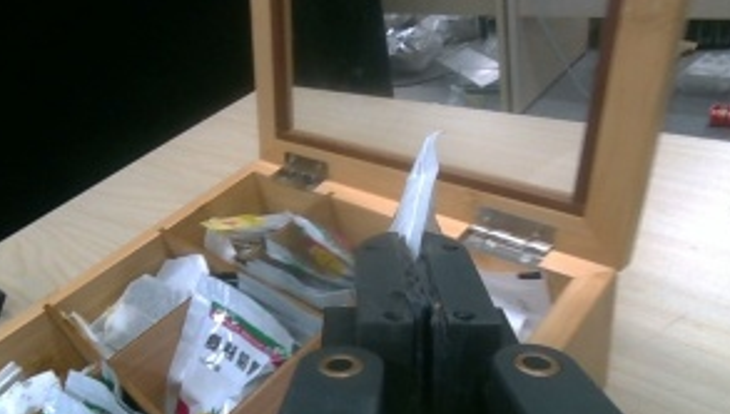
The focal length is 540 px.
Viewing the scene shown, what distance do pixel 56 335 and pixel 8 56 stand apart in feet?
2.046

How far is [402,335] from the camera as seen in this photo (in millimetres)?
76

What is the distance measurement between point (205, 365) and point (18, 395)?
0.254ft

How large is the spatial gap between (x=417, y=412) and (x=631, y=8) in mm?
167

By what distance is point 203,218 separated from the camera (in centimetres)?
31.5

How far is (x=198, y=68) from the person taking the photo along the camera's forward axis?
0.990m

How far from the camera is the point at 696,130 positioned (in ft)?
4.888

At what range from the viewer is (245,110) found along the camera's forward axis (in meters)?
0.617

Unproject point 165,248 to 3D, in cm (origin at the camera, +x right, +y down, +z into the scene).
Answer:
(-11.2, 2.3, 30.1)

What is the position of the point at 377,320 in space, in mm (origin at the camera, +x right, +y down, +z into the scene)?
(2, 16, 77)

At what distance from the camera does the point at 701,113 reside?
1.547 m

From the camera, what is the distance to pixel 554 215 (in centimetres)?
22.1

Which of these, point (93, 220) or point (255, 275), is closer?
point (255, 275)

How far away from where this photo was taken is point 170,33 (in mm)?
935

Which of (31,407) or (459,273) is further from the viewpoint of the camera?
(31,407)

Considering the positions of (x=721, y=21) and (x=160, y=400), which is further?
(x=721, y=21)

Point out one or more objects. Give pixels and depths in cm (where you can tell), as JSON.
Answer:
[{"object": "wooden box", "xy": [589, 303], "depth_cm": 19.7}, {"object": "white packet", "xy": [419, 195]}]

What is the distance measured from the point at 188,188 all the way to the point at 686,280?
0.396 m
